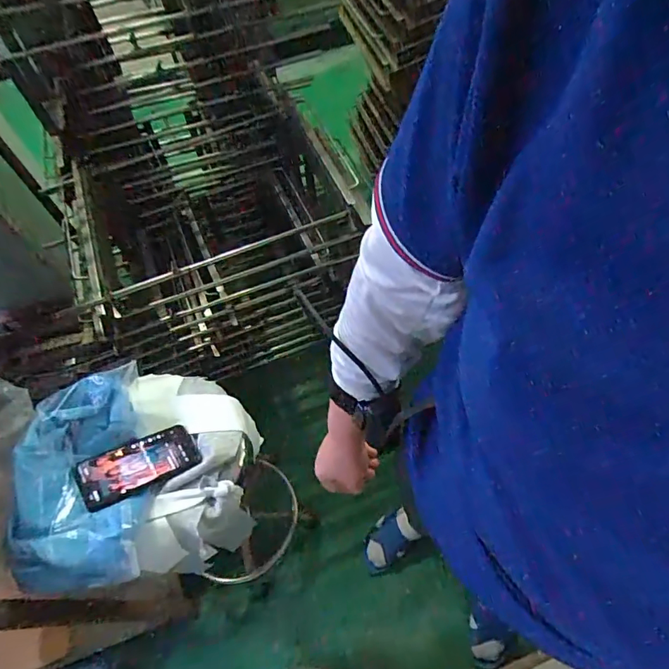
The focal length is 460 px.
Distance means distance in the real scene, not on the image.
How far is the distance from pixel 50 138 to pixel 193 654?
1358mm

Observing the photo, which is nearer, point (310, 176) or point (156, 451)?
point (156, 451)

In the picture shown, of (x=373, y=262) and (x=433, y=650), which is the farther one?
(x=433, y=650)

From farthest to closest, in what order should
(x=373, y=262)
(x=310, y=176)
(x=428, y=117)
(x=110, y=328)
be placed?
1. (x=310, y=176)
2. (x=110, y=328)
3. (x=373, y=262)
4. (x=428, y=117)

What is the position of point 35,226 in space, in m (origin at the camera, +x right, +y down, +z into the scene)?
(-0.765, -0.273, 1.238)

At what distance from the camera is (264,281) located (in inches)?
42.10

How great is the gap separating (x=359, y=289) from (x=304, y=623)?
1.080 metres

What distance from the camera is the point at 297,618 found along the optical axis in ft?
3.760

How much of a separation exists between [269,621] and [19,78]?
4.647ft

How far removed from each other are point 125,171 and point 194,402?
781mm

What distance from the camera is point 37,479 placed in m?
0.650

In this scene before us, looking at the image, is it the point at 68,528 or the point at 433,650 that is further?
the point at 433,650

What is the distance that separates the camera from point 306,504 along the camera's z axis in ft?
4.106

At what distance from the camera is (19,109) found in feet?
3.921

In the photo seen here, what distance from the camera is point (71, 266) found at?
4.332ft

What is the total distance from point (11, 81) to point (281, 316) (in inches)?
31.87

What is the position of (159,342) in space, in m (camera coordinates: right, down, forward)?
(-0.405, 0.021, 1.101)

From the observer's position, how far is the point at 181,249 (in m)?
1.426

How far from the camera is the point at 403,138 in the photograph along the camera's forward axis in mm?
276

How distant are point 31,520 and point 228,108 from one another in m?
1.076

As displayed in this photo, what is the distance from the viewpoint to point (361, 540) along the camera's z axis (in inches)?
47.75

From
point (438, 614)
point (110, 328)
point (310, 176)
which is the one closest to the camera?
point (110, 328)

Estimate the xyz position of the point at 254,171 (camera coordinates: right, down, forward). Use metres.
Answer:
(-0.232, -0.475, 1.396)
